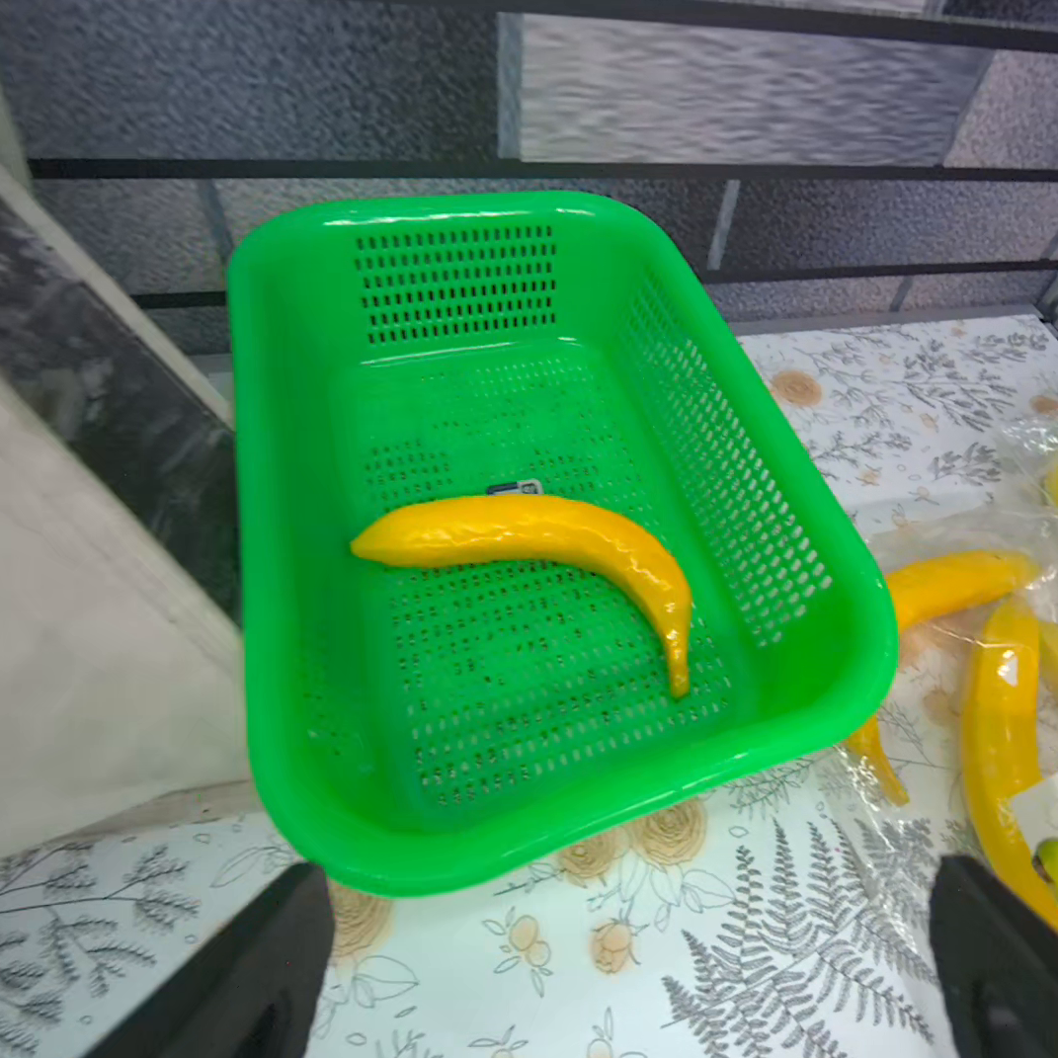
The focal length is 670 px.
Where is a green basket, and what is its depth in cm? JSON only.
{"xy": [469, 342], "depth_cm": 47.1}
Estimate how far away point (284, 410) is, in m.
0.329
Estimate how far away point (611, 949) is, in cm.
29.0
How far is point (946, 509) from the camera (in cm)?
47.4
